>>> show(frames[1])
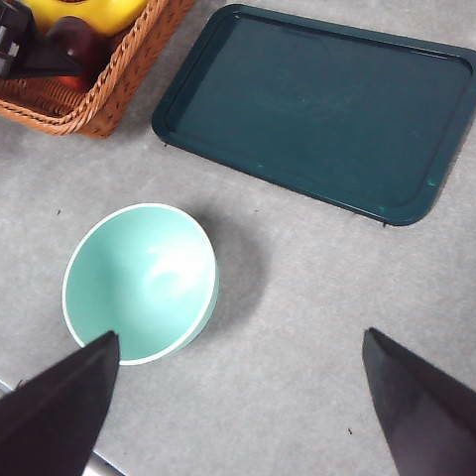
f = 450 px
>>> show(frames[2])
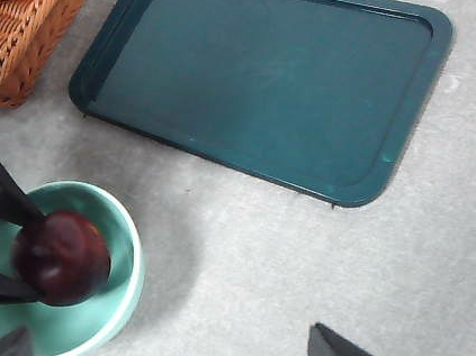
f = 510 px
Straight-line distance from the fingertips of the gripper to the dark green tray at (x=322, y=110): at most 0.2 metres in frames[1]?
no
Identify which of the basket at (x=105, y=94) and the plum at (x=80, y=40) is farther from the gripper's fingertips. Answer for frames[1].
the plum
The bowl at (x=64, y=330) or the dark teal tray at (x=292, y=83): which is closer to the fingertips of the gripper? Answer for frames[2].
the bowl
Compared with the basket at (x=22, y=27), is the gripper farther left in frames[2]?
no
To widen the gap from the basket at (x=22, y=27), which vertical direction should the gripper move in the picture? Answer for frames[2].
down
